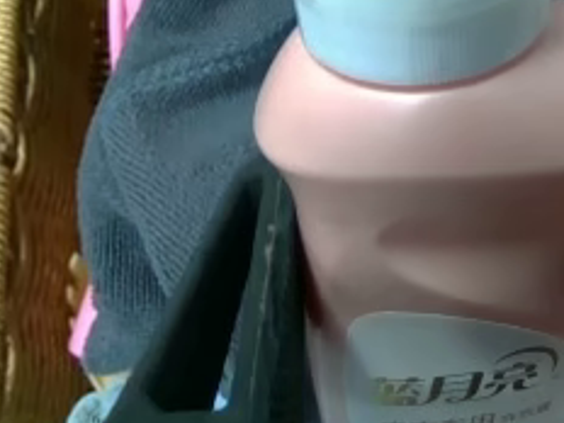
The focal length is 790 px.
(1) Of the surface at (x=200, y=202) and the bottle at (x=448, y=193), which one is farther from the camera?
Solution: the surface at (x=200, y=202)
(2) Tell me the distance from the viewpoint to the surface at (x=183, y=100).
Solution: 0.187 m
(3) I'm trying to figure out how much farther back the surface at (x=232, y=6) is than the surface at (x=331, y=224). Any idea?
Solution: 0.107 m
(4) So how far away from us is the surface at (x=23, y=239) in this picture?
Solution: 0.257 m
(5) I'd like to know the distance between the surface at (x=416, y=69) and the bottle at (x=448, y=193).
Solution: 0.015 m
